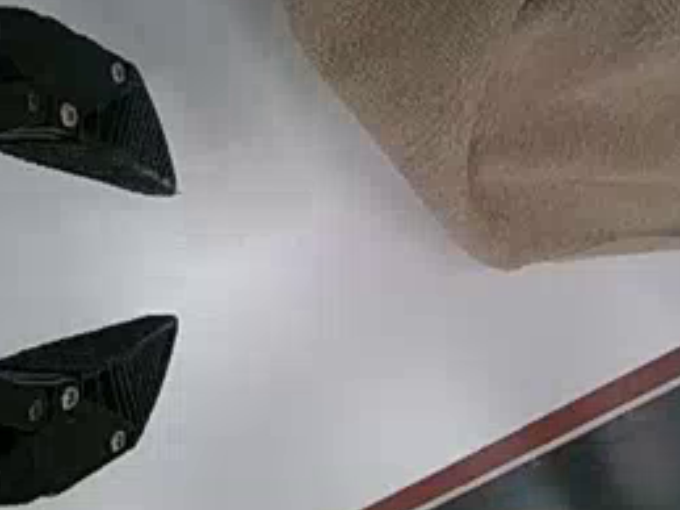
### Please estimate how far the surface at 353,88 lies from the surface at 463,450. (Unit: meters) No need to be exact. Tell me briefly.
0.37m or so.

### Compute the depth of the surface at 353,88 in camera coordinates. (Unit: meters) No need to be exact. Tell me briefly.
Depth: 0.22m.

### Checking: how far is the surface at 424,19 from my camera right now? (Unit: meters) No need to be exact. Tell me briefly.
Somewhere near 0.20m.

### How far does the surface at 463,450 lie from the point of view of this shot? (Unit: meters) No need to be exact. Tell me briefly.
About 0.49m from the camera.

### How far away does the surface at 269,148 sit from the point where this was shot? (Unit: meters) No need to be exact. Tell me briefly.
Close to 0.24m.

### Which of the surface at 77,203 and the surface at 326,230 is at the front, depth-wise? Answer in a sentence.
The surface at 77,203 sits closer.

